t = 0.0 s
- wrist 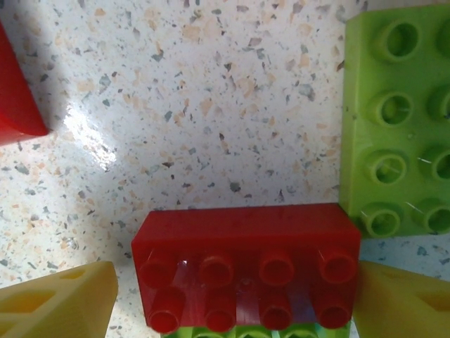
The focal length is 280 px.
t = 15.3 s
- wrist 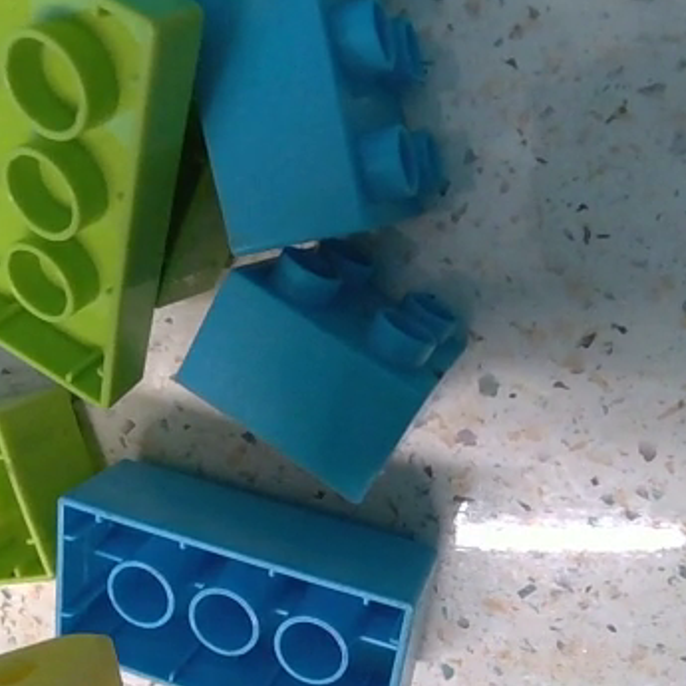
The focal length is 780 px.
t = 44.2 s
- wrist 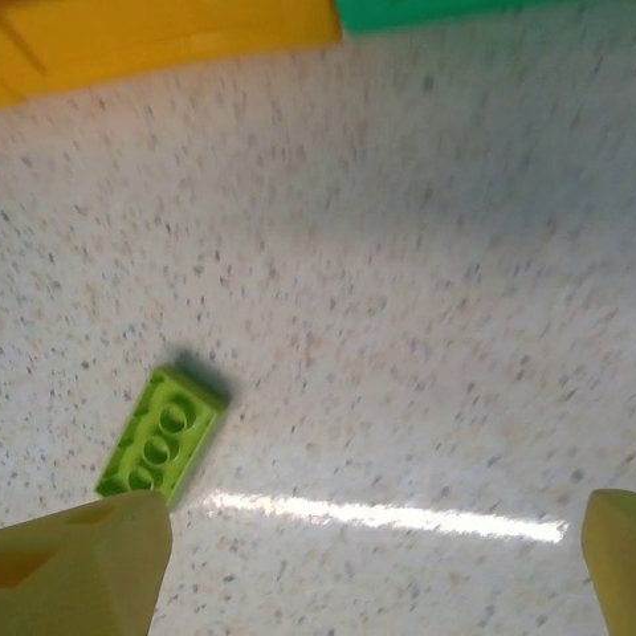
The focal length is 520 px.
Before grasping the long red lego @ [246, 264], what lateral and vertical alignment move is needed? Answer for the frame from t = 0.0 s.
0.004 m to the right, then 0.014 m up
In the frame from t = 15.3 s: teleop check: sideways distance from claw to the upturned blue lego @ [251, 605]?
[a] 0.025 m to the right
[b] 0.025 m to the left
[b]
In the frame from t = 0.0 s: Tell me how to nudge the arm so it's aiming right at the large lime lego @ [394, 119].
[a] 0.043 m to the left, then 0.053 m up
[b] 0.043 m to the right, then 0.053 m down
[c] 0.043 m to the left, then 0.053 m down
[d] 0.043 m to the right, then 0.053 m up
[d]
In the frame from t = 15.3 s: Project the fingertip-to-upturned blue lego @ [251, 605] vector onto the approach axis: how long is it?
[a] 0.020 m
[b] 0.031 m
[b]
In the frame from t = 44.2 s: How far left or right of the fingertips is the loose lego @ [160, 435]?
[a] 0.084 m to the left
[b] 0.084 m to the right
[a]
